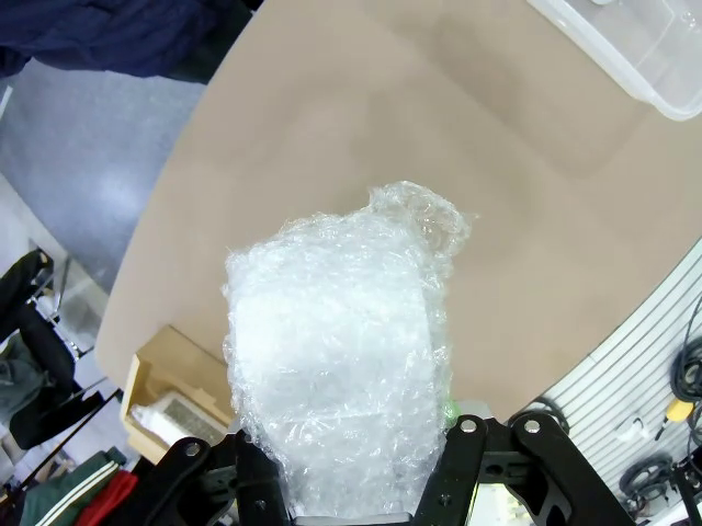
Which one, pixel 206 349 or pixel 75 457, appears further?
pixel 75 457

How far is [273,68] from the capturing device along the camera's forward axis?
0.412m

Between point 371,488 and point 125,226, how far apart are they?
1.881 metres

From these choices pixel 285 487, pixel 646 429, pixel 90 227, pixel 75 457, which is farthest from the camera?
pixel 75 457

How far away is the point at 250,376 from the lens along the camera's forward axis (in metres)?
0.089

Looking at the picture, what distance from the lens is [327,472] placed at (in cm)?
9.1

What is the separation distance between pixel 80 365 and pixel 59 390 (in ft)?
1.574

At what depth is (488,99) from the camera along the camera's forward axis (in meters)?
0.381

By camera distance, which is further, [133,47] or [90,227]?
[90,227]

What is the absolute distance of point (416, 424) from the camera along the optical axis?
92 millimetres

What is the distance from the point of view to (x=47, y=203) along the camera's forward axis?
169.0 cm

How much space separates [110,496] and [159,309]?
1.215 metres

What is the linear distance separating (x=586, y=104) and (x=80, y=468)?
173.4cm

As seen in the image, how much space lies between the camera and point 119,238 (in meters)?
1.658

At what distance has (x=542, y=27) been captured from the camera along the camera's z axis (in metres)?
0.338

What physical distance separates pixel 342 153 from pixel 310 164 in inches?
1.57

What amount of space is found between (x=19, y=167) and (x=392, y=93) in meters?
2.373

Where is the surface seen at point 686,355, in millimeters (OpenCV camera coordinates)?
(622, 163, 547)

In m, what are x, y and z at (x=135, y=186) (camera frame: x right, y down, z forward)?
(-0.961, -0.360, 1.545)

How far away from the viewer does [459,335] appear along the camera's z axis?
489 millimetres

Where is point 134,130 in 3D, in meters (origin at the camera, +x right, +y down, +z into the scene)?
(-0.941, -0.590, 1.456)

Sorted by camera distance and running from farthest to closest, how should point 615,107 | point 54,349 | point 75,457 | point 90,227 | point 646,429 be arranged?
point 75,457, point 90,227, point 54,349, point 646,429, point 615,107

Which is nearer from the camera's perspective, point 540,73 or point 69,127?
point 540,73
